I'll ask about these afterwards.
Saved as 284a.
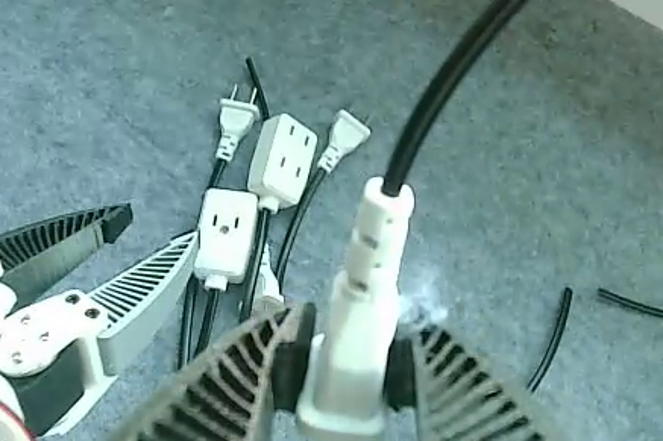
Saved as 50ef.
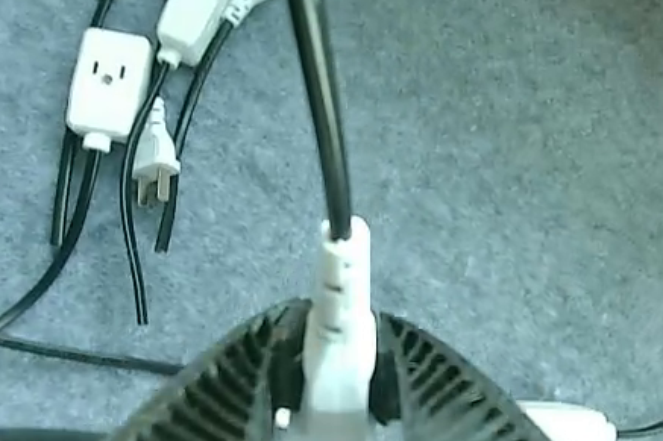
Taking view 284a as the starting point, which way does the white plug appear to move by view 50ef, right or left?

left

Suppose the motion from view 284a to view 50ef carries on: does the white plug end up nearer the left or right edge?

left

